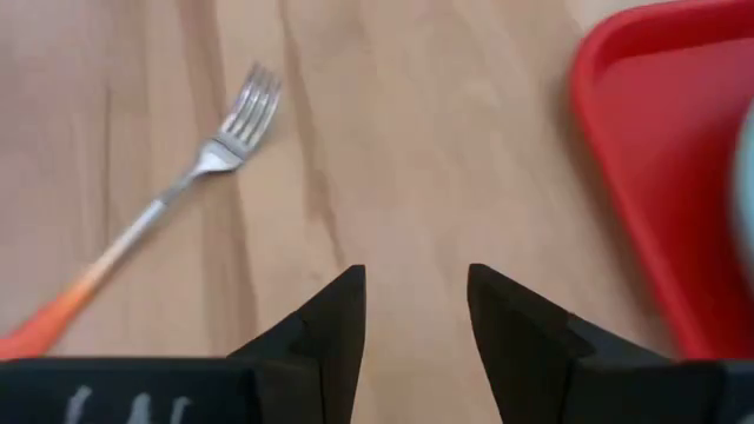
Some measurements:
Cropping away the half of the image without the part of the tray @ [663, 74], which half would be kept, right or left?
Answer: right
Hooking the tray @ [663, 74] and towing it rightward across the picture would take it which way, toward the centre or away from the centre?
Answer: away from the centre
